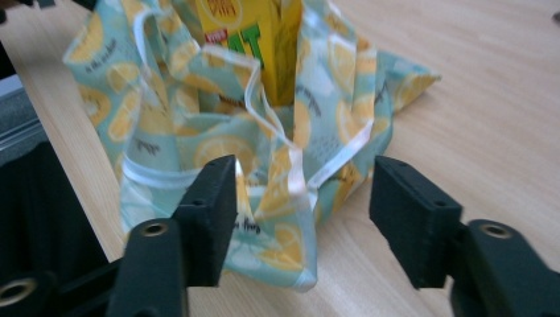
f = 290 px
how about the white strap @ (342,159), is it farther than 30 cm from the camera
no

Find the depth of point (122,119). A rough figure will do. Answer in a sentence.
I'd say 21 cm.

Looking at this photo, would you say point (198,159) is nearer to the camera than point (416,259)?
no

